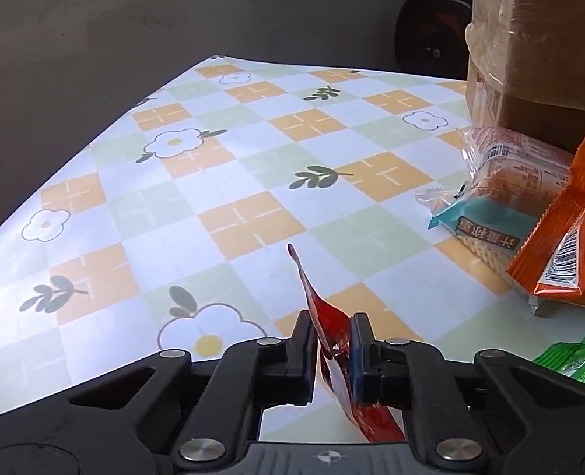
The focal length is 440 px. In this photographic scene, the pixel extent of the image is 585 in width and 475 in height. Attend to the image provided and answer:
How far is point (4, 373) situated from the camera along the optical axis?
18.4 centimetres

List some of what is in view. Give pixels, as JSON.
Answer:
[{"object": "red packet", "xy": [321, 315]}]

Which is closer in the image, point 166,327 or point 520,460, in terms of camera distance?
point 520,460

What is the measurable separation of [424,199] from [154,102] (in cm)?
30.8

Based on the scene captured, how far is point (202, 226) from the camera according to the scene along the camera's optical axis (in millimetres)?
266

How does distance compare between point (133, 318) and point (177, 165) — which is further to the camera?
point (177, 165)

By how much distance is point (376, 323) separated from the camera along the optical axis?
0.664 feet

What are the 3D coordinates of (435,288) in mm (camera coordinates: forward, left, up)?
(214, -73, -27)

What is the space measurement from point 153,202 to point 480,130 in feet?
0.708

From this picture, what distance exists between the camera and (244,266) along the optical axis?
0.238 metres

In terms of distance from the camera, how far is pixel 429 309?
0.675 ft

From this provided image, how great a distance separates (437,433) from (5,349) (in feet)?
0.744

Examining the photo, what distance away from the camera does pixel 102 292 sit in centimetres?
22.7

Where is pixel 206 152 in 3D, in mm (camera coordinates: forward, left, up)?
(335, 68, 66)

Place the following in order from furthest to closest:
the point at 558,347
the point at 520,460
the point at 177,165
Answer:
the point at 177,165, the point at 558,347, the point at 520,460

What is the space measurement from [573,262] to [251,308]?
149 millimetres

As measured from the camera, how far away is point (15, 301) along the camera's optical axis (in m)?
0.222

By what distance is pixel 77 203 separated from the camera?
29.3 centimetres
